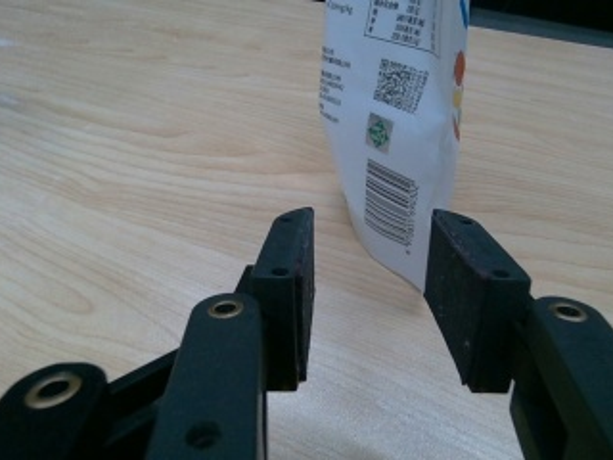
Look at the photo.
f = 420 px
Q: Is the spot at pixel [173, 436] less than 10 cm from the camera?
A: Yes.
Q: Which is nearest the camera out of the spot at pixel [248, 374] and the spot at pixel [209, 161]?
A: Of the spot at pixel [248, 374] and the spot at pixel [209, 161], the lower depth value goes to the spot at pixel [248, 374].
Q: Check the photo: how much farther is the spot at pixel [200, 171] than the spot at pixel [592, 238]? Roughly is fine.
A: The distance from the camera to the spot at pixel [200, 171] exceeds that to the spot at pixel [592, 238] by 4 cm.
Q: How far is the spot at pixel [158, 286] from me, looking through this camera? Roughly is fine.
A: The distance between the lens and the spot at pixel [158, 286] is 18 cm.
